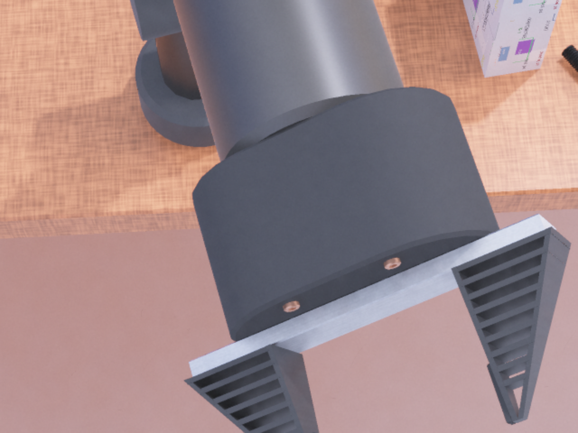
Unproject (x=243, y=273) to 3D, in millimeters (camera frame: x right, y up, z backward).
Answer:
(-14, -17, -413)

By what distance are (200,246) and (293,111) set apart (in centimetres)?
108.6

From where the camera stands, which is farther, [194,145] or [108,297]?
[108,297]

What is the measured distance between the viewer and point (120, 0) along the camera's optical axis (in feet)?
2.976

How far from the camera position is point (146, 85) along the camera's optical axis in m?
0.840

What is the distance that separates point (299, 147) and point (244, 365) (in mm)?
72

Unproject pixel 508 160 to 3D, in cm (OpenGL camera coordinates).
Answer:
(13.8, 3.5, -85.7)

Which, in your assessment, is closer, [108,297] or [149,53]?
[149,53]

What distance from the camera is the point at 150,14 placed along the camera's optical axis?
72.9 cm

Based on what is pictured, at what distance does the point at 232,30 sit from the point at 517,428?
3.441 feet

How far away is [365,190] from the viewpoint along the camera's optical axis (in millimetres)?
401

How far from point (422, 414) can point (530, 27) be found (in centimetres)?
66.4

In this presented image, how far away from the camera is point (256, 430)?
422 millimetres

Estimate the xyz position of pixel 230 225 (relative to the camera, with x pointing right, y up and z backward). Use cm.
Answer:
(-1.8, -0.3, -41.9)

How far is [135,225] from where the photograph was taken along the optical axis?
859 mm

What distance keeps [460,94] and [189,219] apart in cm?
19.1

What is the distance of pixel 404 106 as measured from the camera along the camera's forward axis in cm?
40.9

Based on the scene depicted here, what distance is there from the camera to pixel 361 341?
1448 millimetres

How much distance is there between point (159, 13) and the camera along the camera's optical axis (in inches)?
28.73

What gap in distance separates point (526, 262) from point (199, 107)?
46.1 centimetres
